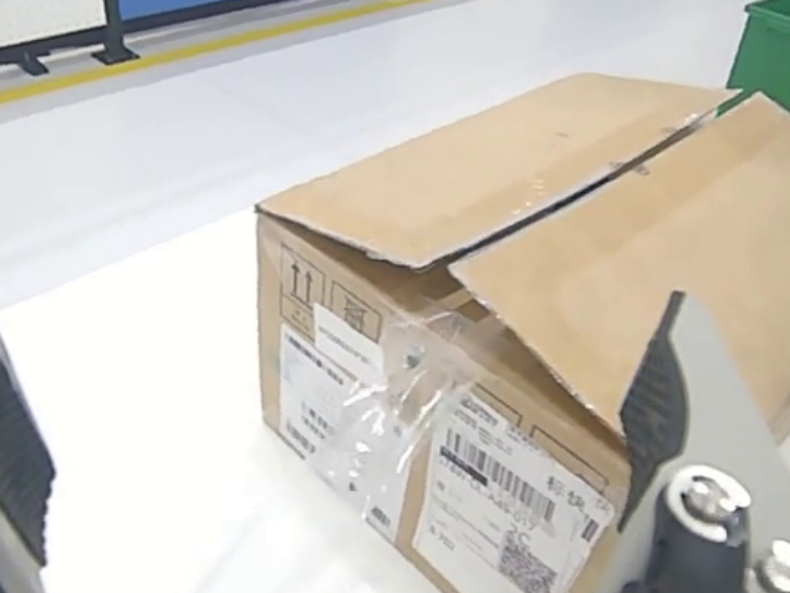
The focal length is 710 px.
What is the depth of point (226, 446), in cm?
44.4
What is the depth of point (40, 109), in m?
2.203
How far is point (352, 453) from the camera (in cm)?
38.0
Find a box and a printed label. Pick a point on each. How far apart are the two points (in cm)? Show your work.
Box: pixel (497, 388), depth ≈ 27.4 cm
Printed label: pixel (509, 528), depth ≈ 29.9 cm
Gap across the image ≈ 6.6 cm
Depth gap = 29.9 - 27.4 = 2.5 cm
Distance = √(gap across the image² + depth gap²) = √(6.6² + 2.5²) = 7.1 cm
